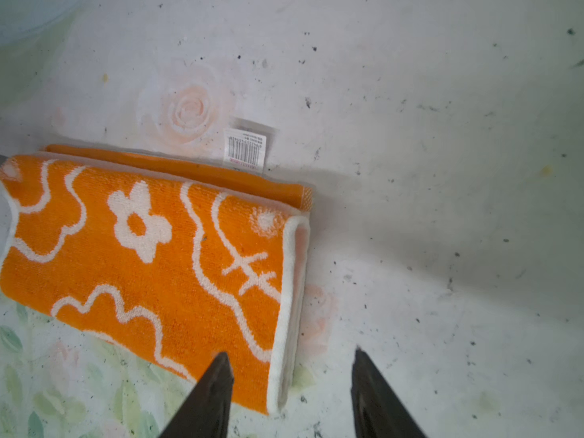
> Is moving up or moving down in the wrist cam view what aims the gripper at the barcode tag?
up
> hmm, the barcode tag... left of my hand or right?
left
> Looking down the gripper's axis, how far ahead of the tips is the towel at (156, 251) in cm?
9
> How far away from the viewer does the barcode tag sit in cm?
18
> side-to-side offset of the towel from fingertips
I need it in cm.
left by 9
